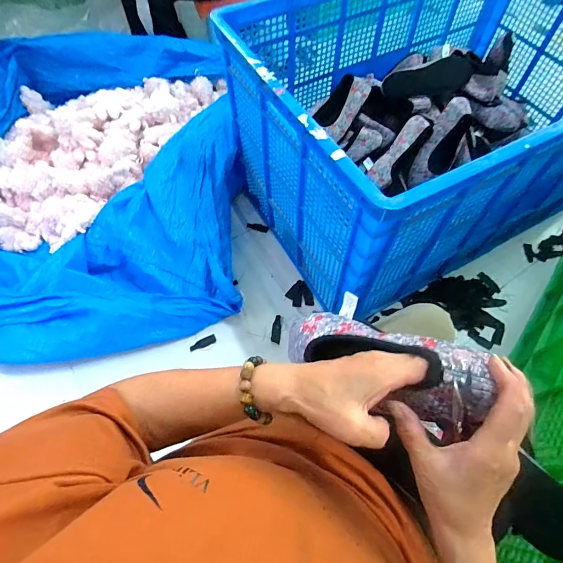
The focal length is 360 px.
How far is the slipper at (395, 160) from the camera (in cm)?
101.2
